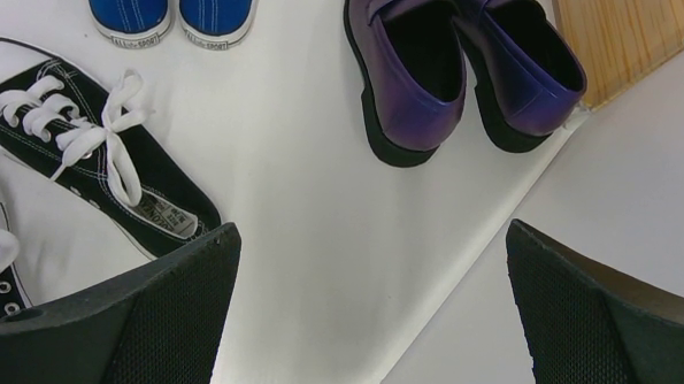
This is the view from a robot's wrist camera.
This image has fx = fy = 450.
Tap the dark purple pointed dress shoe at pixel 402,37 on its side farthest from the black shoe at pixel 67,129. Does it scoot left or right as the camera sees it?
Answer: Left
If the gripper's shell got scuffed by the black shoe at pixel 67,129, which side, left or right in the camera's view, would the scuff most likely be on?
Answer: Left
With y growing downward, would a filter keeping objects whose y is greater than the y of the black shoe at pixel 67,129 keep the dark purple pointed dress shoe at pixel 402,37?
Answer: No
